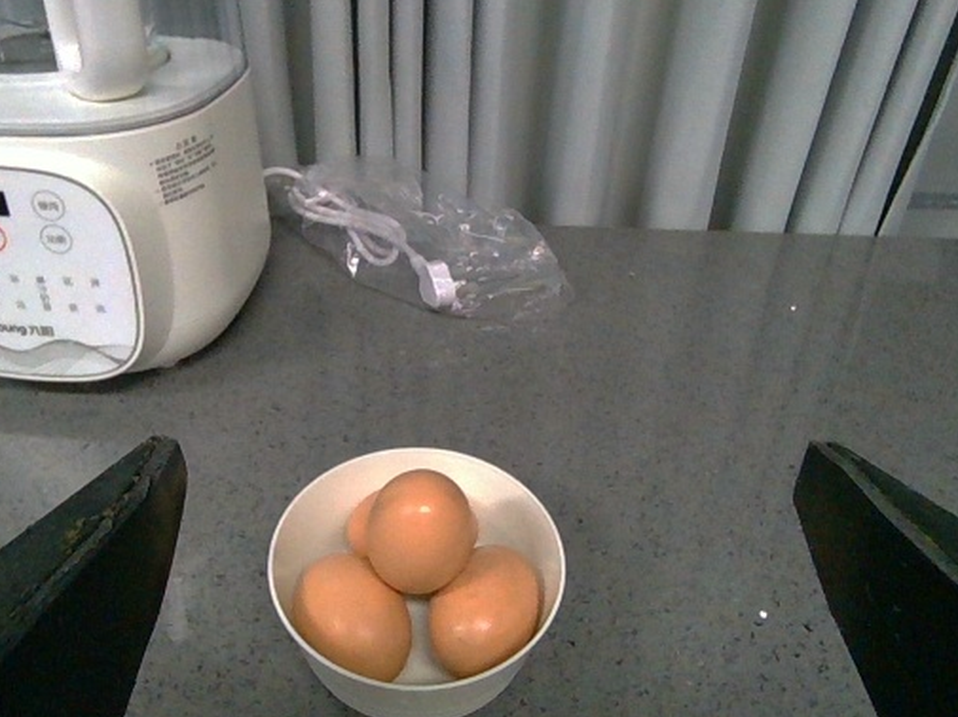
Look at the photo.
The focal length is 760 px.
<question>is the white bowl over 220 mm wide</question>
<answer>No.</answer>
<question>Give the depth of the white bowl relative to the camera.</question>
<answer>263 mm.</answer>
